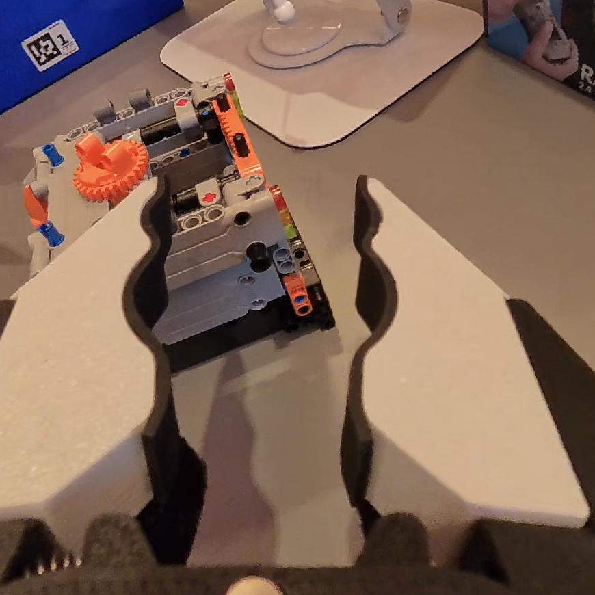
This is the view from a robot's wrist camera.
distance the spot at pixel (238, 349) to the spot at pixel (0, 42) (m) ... 0.350
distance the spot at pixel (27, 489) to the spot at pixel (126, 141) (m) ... 0.163
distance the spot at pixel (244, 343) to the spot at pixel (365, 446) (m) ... 0.190
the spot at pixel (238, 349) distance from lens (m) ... 0.262
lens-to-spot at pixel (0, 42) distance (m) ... 0.412
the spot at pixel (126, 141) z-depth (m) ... 0.200
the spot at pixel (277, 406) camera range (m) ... 0.242
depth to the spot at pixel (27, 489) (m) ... 0.064
